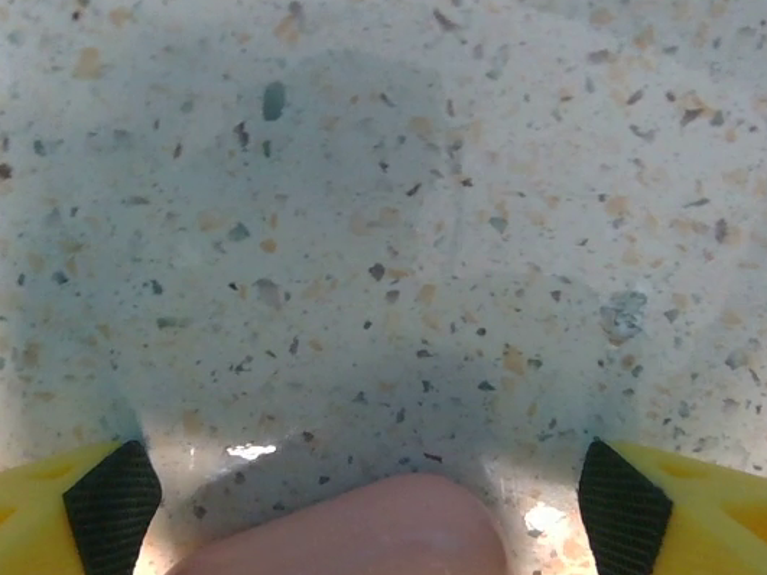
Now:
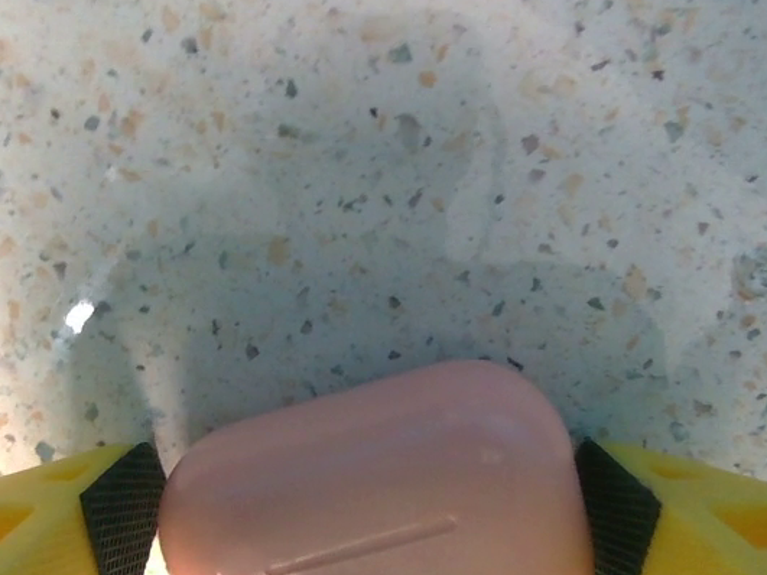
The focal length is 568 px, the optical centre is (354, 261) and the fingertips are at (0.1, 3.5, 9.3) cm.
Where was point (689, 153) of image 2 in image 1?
[520, 238]
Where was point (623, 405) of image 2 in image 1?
[544, 464]
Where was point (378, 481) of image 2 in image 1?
out of view
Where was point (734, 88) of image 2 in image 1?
[537, 174]
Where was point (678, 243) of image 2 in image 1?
[539, 314]
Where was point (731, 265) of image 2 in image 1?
[594, 318]
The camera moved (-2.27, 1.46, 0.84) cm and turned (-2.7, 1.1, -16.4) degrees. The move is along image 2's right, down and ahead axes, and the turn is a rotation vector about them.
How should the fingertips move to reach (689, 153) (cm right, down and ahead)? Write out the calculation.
Match in image 1: (520, 238)
Lens distortion: small
Without the rotation = (520, 238) rotated by (2.7, -1.1, 16.4) degrees = (512, 258)
Parallax in x = 512 - 689 = -177 px
Pixels from centre = 512 - 354 = 158 px
Depth = (focal length * move right - pixels from centre * move ahead) / parallax = (568 * (-2.27) - 158 * 0.84) / (-177) = (-1289.36 - 132.72) / (-177) = -1422.08 / (-177) = 8.0 cm
Right of the camera = (x - centre x) * depth / focal length = (689 - 354) * 8.0 / 568 = 4.7 cm
Down from the camera = (y - centre y) * depth / focal length = (153 - 261) * 8.0 / 568 = -1.5 cm
Offset = (right, down, depth) - fingertips = (4.7, -1.5, 8.0) - (0.1, 3.5, 9.3) = (4.6, -5.0, -1.3) cm
Between the fingers? no
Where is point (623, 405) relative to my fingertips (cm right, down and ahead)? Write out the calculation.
Match in image 1: (544, 464)
Lens distortion: small
Without the rotation = (544, 464) rotated by (2.7, -1.1, 16.4) degrees = (469, 476)
Parallax in x = 469 - 623 = -154 px
Pixels from centre = 469 - 354 = 115 px
Depth = (focal length * move right - pixels from centre * move ahead) / parallax = (568 * (-2.27) - 115 * 0.84) / (-154) = (-1289.36 - 96.6) / (-154) = -1385.96 / (-154) = 9.0 cm
Right of the camera = (x - centre x) * depth / focal length = (623 - 354) * 9.0 / 568 = 4.3 cm
Down from the camera = (y - centre y) * depth / focal length = (405 - 261) * 9.0 / 568 = 2.3 cm
Offset = (right, down, depth) - fingertips = (4.3, 2.3, 9.0) - (0.1, 3.5, 9.3) = (4.2, -1.2, -0.3) cm
Between the fingers? maybe
